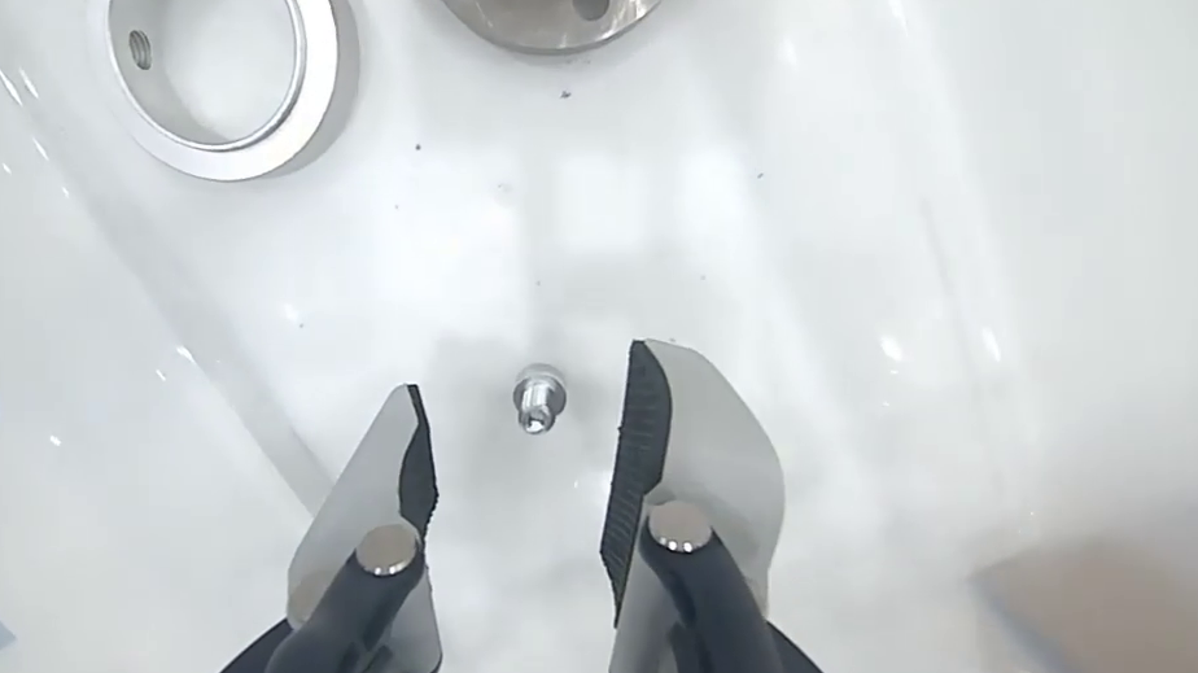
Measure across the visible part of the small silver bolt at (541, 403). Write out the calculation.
Physical span ≈ 1.7 cm
Opposite edges: (532, 366), (548, 429)
Apparent span = √((548 − 532)² + (429 − 366)²) = 65 px
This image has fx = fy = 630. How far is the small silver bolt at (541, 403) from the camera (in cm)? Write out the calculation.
Distance = focal length × physical span / apparent span = 630 × 1.7 / 65 = 16.5 cm
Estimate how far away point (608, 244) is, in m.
0.152
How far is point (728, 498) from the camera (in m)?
0.095
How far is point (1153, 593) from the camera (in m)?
0.173
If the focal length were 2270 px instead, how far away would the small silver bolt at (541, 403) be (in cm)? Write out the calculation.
Distance = focal length × physical span / apparent span = 2270 × 1.7 / 65 = 59.4 cm
